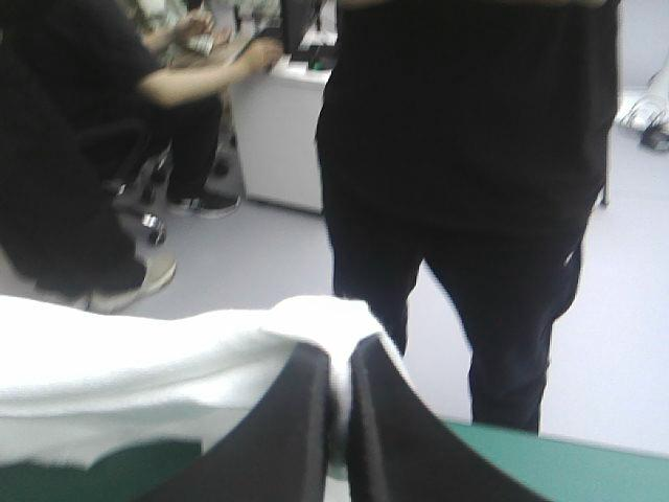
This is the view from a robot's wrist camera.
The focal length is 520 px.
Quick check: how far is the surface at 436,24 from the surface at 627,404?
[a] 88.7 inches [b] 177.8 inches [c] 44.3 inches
[c]

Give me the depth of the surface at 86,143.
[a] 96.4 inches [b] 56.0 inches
[b]

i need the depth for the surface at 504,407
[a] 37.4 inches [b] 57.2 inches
[a]

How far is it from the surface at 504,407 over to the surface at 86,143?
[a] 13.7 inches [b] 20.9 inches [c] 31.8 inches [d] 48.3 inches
[d]

